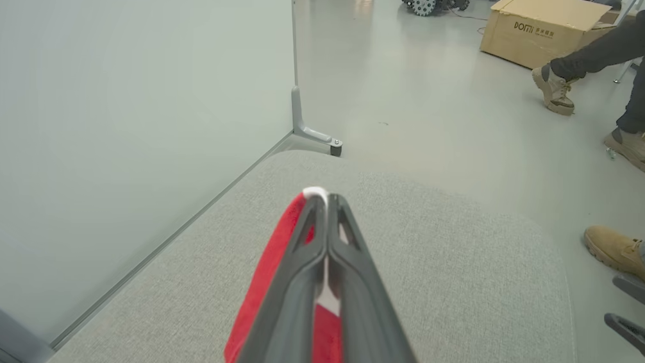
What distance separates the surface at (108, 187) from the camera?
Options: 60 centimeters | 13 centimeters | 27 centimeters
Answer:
60 centimeters
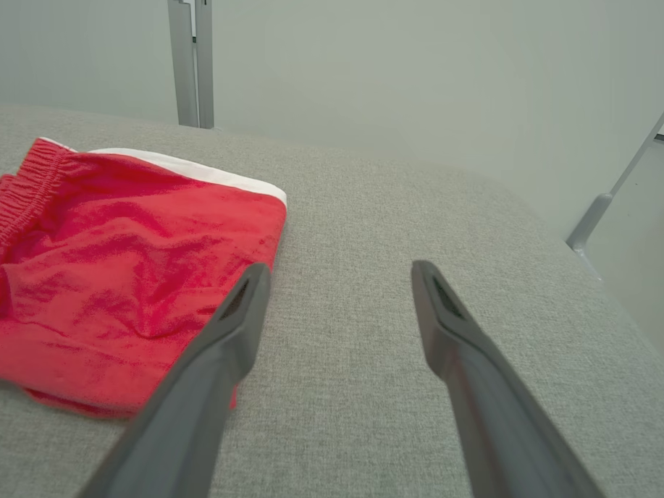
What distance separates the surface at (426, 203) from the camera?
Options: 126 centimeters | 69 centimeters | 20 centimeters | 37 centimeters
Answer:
37 centimeters
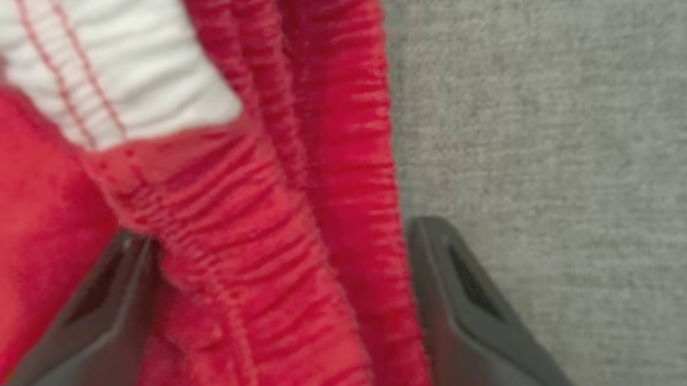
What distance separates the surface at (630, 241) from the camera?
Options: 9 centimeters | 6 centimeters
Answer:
9 centimeters
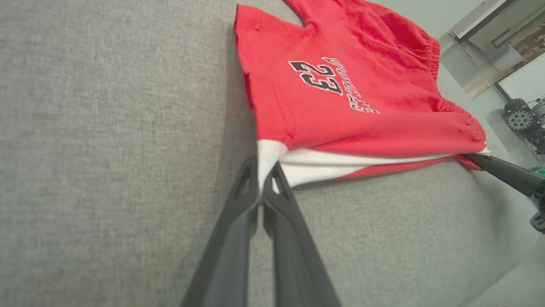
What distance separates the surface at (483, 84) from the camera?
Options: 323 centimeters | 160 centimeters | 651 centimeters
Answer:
323 centimeters
